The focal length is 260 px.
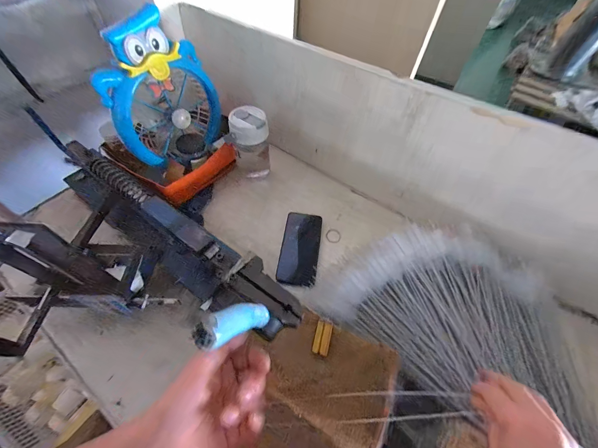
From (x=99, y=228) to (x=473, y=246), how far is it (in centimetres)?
67.7

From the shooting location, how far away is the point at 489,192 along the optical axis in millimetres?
460

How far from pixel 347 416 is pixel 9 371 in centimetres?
76.7

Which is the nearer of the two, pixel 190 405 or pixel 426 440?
pixel 190 405

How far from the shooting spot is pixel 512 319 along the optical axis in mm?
437

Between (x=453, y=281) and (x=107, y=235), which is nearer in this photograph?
(x=453, y=281)

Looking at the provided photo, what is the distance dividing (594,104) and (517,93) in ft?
1.369

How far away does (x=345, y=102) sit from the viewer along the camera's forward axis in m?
0.505

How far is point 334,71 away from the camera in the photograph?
47.5cm

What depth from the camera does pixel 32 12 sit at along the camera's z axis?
55.6cm

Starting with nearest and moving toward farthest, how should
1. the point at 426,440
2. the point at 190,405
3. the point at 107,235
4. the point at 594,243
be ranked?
the point at 190,405, the point at 426,440, the point at 594,243, the point at 107,235

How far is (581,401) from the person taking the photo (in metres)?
0.397

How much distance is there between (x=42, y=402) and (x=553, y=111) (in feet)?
9.755

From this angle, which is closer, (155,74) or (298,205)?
(155,74)

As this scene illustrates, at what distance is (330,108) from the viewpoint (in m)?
0.524

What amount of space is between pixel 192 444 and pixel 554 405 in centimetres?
50.4

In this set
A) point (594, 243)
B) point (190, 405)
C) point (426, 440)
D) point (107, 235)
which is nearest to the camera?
point (190, 405)

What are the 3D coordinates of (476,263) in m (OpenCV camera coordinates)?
(0.312, 0.070, 0.458)

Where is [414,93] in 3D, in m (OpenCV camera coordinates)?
(0.191, -0.214, 0.429)

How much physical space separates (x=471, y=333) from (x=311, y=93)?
20.45 inches

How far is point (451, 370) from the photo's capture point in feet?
1.270

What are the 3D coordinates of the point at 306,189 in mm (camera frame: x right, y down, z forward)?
(17, -82, 618)

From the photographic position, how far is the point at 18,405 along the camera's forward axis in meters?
0.594
